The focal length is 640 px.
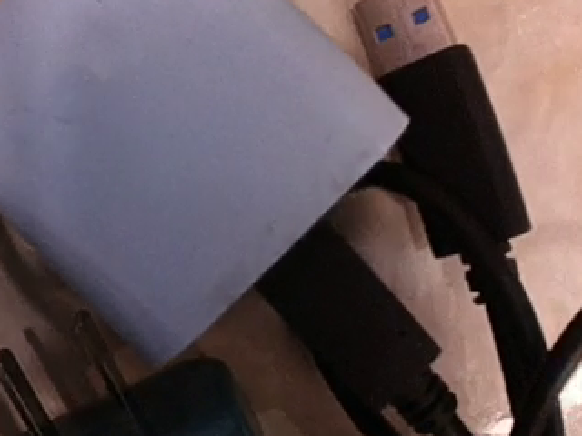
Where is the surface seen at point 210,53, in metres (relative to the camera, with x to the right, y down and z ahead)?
(-0.008, -0.017, 0.066)

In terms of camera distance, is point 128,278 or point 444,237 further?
point 444,237

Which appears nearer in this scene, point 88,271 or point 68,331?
point 88,271

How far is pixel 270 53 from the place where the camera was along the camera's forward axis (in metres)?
0.067

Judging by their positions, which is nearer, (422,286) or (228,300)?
(228,300)

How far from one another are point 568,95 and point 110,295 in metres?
0.084

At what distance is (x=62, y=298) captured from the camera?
3.66 inches

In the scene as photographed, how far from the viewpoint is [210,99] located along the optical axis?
0.216 ft

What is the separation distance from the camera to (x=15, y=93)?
2.45 inches

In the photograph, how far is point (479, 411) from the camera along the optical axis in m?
0.109

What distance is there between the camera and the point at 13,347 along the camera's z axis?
0.302ft

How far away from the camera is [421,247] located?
0.338 feet

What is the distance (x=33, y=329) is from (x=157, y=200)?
4.2 cm

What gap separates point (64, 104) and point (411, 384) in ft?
0.184

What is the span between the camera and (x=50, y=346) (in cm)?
9.3

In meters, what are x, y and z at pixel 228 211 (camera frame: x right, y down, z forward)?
(-0.007, -0.001, 0.067)

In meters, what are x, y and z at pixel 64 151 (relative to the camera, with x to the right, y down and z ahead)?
(-0.023, -0.007, 0.064)

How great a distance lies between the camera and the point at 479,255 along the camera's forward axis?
0.272 ft

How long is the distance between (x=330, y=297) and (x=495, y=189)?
0.027 metres

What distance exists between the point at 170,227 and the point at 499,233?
0.149ft

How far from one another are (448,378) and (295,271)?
42mm
